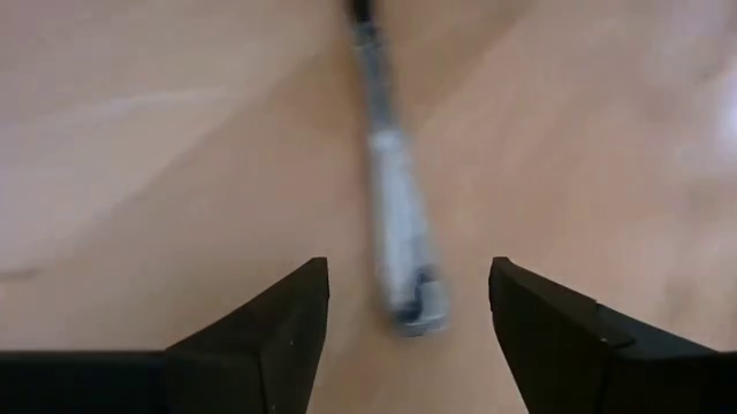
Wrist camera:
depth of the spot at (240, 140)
0.121 meters

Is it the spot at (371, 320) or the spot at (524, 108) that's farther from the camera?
the spot at (524, 108)

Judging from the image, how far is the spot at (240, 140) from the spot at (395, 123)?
0.059 meters

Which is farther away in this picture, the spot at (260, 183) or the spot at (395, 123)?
the spot at (395, 123)

